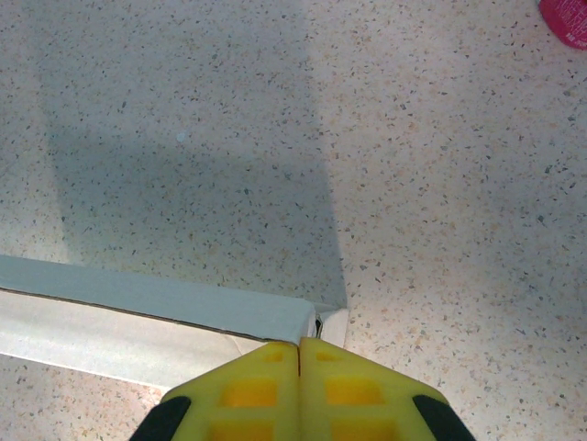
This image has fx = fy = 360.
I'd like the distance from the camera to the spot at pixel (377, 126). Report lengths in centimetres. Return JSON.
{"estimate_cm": 24.8}

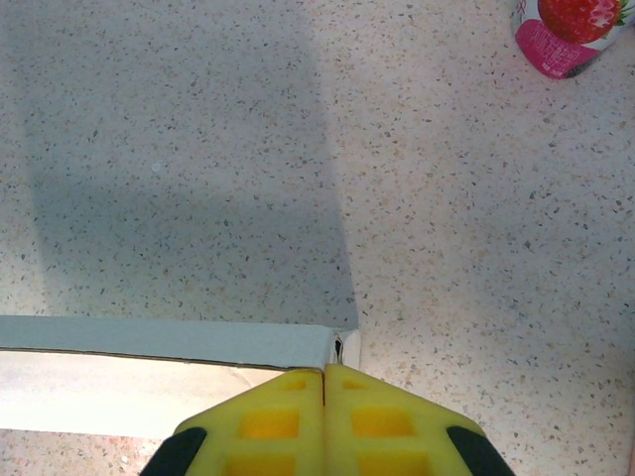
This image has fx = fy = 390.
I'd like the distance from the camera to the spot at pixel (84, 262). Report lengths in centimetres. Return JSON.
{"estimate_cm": 27.1}

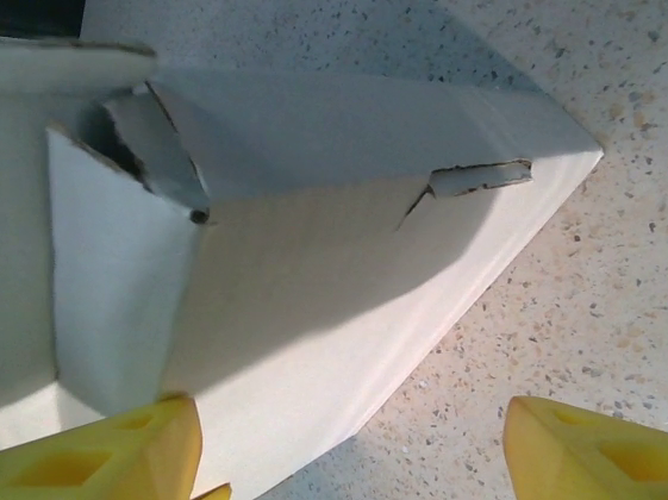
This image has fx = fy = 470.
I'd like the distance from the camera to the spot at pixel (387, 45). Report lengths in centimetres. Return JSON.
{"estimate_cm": 20.4}

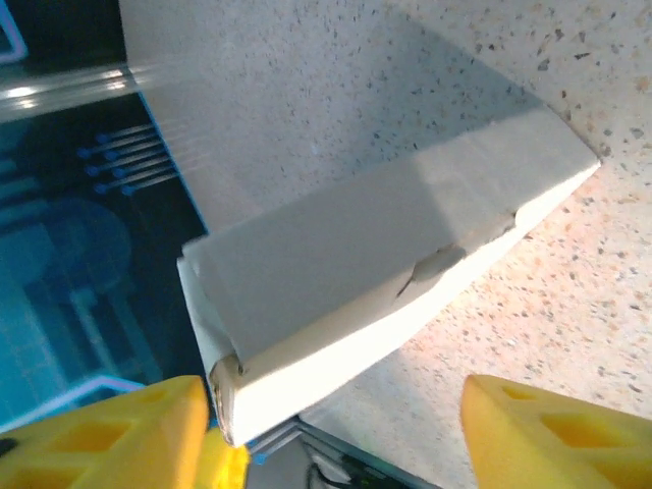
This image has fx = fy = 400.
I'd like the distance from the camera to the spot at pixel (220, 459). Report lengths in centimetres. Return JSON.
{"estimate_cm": 22.8}

